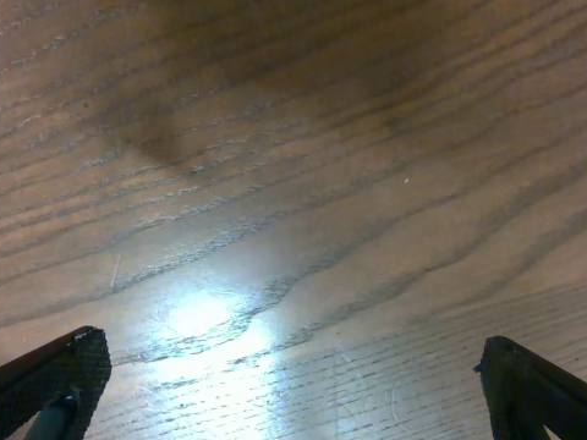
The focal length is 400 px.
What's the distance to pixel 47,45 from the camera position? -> 13.2 cm
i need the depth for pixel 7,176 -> 14.3 cm
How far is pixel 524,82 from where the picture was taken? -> 14.1 cm
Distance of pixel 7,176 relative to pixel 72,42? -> 5.4 cm
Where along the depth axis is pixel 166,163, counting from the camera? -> 14.4 cm
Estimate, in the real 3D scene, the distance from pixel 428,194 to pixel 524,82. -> 5.1 cm
